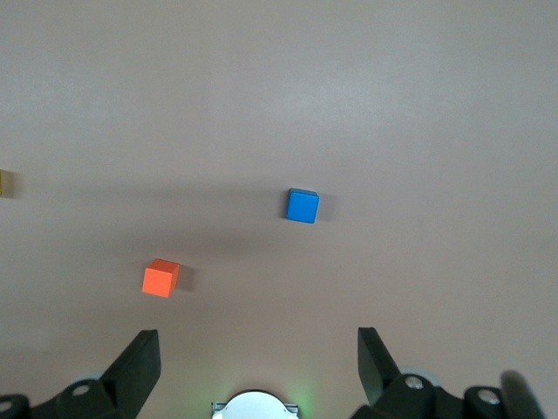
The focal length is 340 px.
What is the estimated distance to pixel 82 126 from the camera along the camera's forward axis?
0.61 metres

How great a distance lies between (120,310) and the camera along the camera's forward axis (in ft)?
2.25

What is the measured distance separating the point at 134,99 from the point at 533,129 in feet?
2.35

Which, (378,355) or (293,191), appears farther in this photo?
(293,191)

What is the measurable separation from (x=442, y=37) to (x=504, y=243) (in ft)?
1.31

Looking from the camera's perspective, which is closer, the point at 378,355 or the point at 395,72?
the point at 378,355

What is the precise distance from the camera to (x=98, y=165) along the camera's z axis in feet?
2.04

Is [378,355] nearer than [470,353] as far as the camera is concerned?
Yes

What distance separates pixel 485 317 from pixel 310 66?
1.973ft

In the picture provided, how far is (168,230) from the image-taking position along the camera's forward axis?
64.8 cm

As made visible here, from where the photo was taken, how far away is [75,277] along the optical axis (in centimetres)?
67.1

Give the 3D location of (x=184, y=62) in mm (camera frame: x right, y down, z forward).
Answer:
(-168, -258, 583)

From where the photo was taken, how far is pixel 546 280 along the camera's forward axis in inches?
26.17

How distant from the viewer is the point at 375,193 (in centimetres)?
63.0

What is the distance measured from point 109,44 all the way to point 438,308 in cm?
79.1

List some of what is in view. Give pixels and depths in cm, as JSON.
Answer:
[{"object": "orange block", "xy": [161, 277], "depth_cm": 61.4}, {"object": "blue block", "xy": [302, 205], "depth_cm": 58.7}]

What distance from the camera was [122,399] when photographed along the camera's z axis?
0.12 m

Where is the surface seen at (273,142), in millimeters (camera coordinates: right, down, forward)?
(-14, -123, 611)
